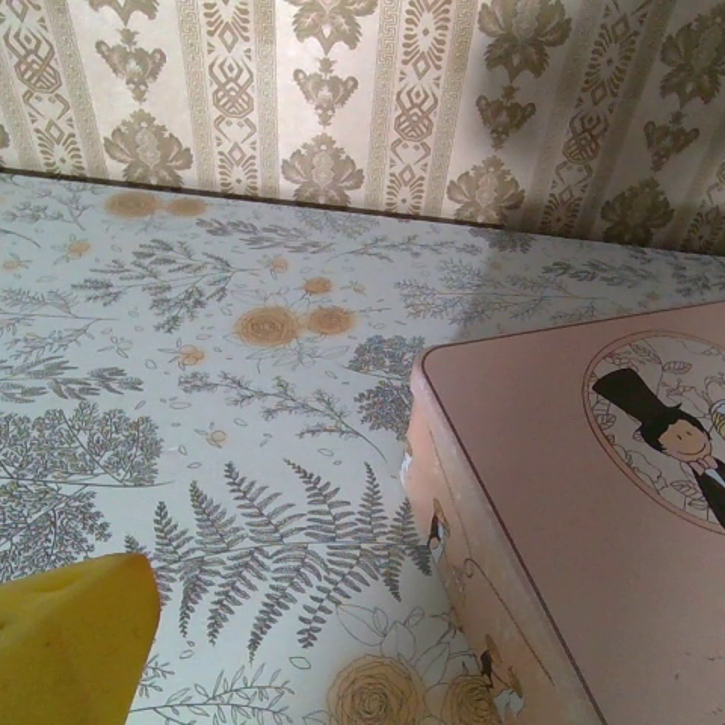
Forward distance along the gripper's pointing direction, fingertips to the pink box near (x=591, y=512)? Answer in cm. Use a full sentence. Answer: Projected onto the approach axis, the distance from the fingertips to the pink box near (x=591, y=512) comes to 10.4 cm.
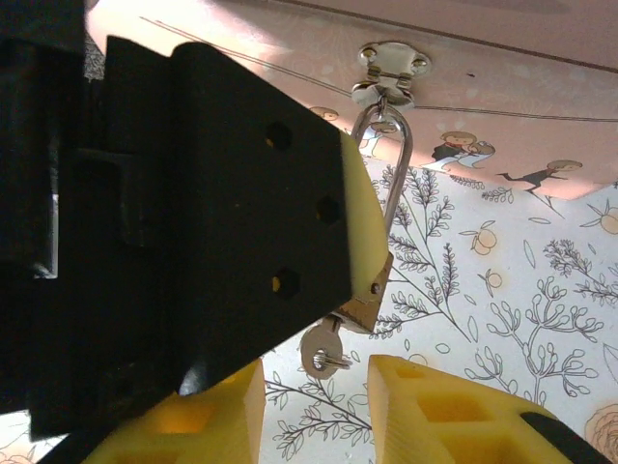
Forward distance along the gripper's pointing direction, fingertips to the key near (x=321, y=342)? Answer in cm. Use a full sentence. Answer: Projected onto the approach axis, the distance from the fingertips to the key near (x=321, y=342) comes to 1.0 cm.
